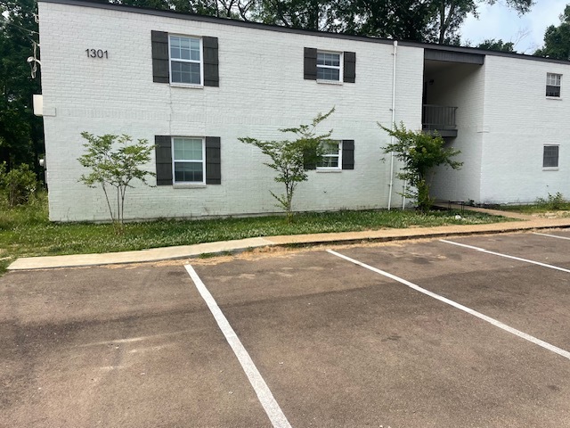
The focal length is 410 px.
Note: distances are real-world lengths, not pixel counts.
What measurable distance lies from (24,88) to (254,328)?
36.0 metres

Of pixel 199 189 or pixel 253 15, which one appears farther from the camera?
pixel 253 15

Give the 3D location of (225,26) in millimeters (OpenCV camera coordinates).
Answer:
(-1890, -5982, 13000)

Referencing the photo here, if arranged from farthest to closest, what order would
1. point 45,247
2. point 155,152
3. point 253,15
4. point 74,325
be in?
point 253,15
point 155,152
point 45,247
point 74,325

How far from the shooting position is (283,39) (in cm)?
1373

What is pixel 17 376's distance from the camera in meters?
3.66

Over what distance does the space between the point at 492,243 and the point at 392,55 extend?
841 cm

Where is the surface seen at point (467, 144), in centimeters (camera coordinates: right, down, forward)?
(771, -296, 1725)

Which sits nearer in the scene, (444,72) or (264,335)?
(264,335)

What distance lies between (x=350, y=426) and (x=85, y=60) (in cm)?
1234

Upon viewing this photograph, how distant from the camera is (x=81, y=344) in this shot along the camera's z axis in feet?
14.3

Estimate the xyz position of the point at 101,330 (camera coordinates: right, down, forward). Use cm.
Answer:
(-214, 135, 473)

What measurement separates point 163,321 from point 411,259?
17.1 ft

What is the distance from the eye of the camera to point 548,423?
2.92 metres

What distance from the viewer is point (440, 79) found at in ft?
62.2

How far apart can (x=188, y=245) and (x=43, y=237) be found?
12.2 ft

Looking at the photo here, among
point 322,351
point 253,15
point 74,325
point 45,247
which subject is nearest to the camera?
point 322,351

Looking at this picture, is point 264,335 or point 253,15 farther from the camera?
point 253,15

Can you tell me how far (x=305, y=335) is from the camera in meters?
4.52

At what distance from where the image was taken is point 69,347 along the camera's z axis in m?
4.29

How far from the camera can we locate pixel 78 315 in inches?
206

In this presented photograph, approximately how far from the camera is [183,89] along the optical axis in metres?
12.7

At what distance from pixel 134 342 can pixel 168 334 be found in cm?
37
